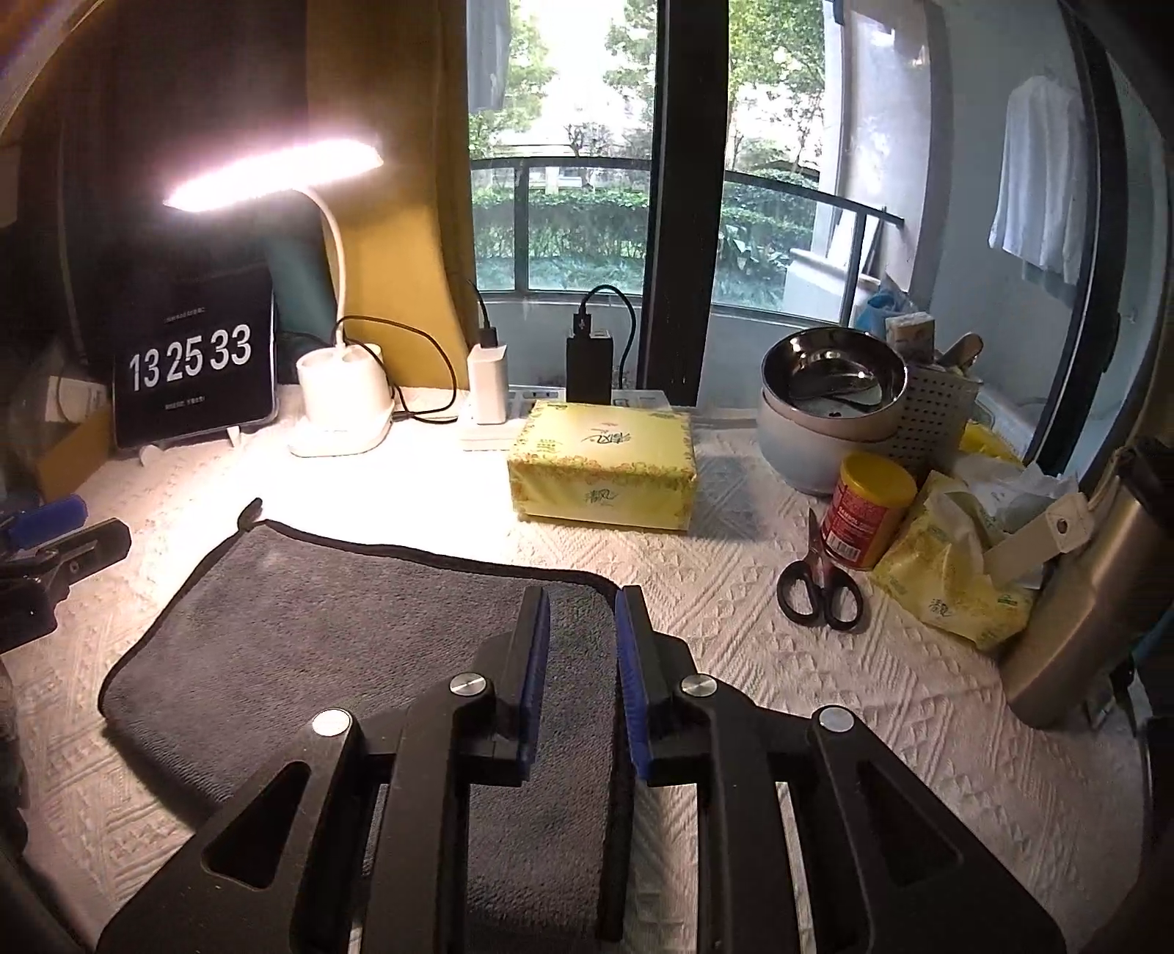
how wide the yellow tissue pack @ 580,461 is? Somewhere near 4.7 in.
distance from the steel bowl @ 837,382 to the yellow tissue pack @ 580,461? approx 8.7 in
